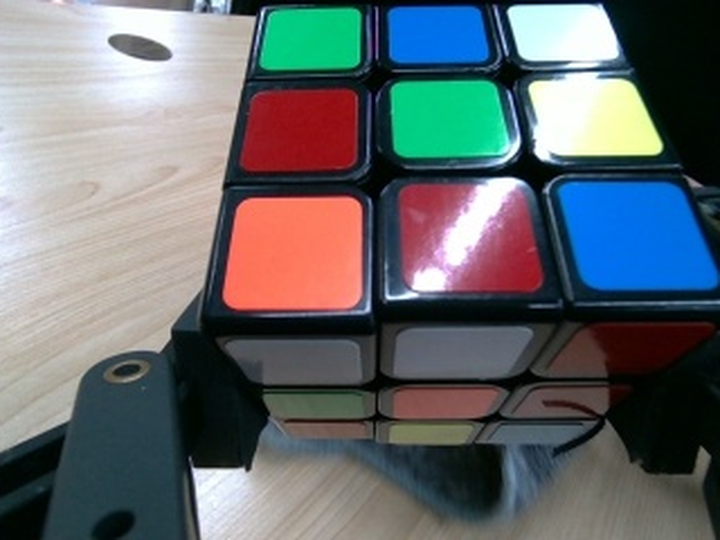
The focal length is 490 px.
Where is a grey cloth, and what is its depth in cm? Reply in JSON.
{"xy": [478, 482], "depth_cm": 20.9}
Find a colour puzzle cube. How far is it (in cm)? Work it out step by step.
Position in the image: (464, 275)
Edges: (219, 225), (700, 225)
Apparent size = 700 - 219 = 481 px
Physical size ≈ 6.6 cm
Depth = focal length * physical size / apparent size = 490 * 6.6 / 481 = 6.7 cm
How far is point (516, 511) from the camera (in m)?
0.206
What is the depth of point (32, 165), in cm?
25.6
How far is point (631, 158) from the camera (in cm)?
7.1
